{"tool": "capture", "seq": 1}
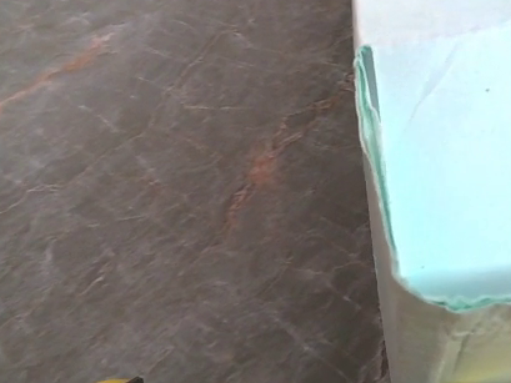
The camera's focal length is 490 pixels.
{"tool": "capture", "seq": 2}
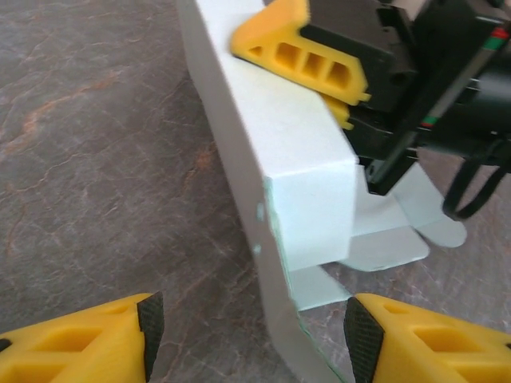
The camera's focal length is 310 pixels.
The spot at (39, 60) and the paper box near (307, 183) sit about 23.6 centimetres from each other.
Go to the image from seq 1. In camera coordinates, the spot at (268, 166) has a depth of 19.1 centimetres.
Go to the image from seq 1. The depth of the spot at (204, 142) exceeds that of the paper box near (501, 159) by 13.0 centimetres.
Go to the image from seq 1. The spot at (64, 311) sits 15.3 centimetres from the camera.
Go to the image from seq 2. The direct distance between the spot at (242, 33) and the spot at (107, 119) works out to 13.1 centimetres.
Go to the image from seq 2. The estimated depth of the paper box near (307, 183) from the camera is 11.2 centimetres.
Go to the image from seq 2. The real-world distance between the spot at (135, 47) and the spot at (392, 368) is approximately 29.9 centimetres.
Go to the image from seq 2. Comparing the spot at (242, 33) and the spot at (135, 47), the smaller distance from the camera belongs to the spot at (242, 33).
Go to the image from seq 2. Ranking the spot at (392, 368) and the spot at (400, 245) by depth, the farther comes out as the spot at (400, 245).
